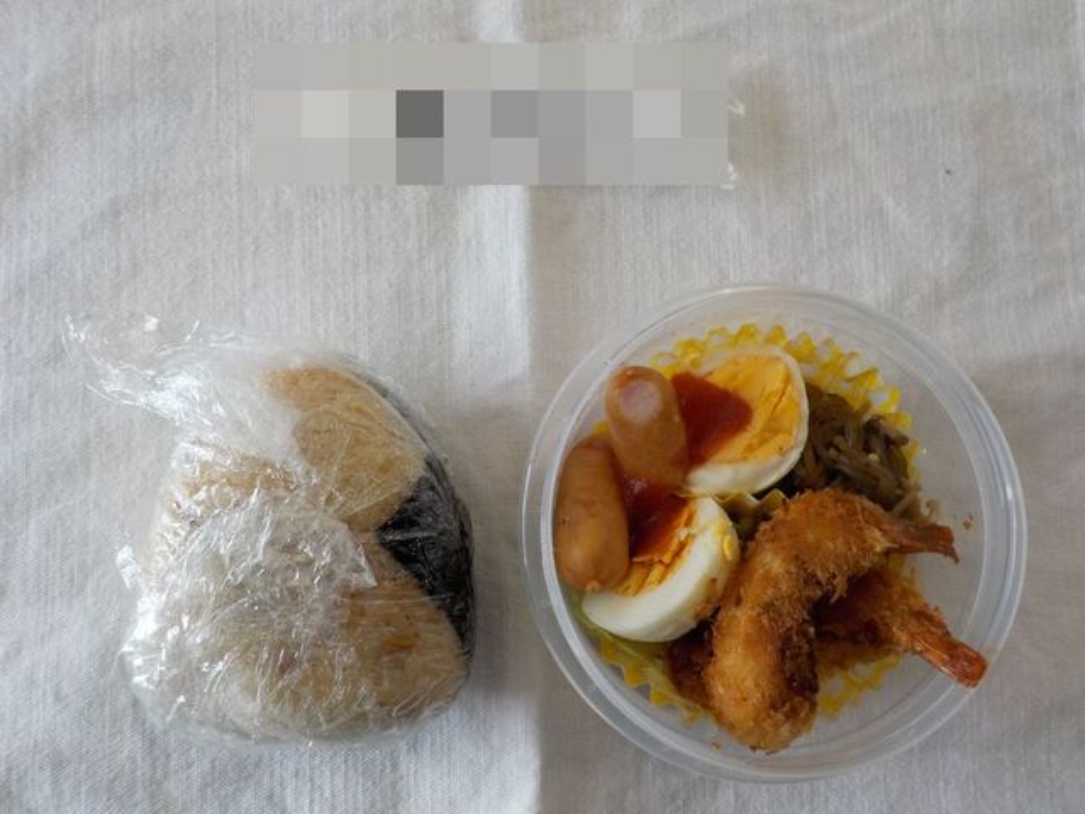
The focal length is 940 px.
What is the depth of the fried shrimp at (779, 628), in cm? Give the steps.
Edges: (931, 522), (739, 740)
Physical size ≈ 7.4 cm
Size in pixels = √((931 - 739)² + (740 - 522)²) = 290 px
Depth = focal length × physical size / size in pixels = 940 × 7.4 / 290 = 24.0 cm
